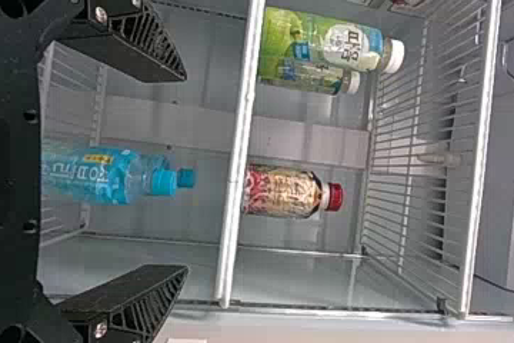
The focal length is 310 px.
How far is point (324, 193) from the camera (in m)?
0.399
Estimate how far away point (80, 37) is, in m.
0.123
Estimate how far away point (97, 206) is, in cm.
61.8
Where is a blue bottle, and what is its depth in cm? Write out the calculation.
Position in the image: (103, 175)
Opposite edges: (105, 204), (111, 147)
Size in the image = √((111 - 105)² + (204 - 147)²) = 57 px
Real size ≈ 6.3 cm
Depth = focal length · real size / size in the image = 310 · 6.3 / 57 = 34.3 cm
